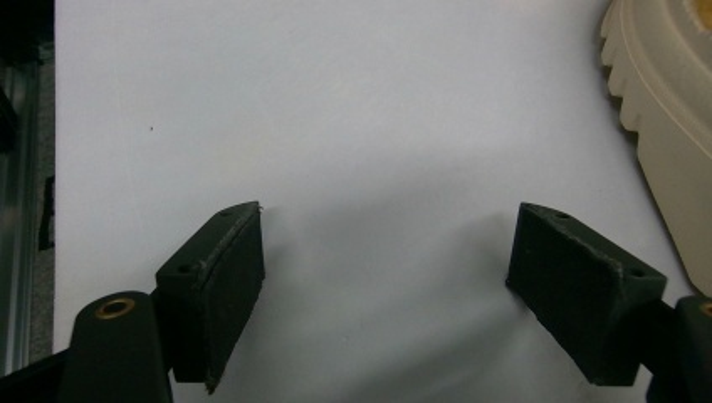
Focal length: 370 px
<question>Work out which of pixel (261, 29) and the ribbed sole located at (664, 108) is closer to the camera.</question>
<answer>The ribbed sole located at (664, 108).</answer>
<question>Work out which of pixel (20, 173) and pixel (123, 197) is closer to the camera.</question>
<answer>Pixel (123, 197).</answer>
<question>If I'm looking through this camera, how far away is pixel (146, 197) in mm?</question>
<answer>Roughly 121mm.</answer>
<question>Tell me the distance between the camera and pixel (64, 266). (in mm)</question>
<answer>That's 111mm.</answer>
<question>Let me check the distance from pixel (20, 173) to the ribbed sole located at (664, 108). (in mm)</question>
<answer>Roughly 1384mm in a straight line.</answer>
<question>Find the depth of pixel (86, 229). (in mm)</question>
<answer>About 116mm from the camera.</answer>
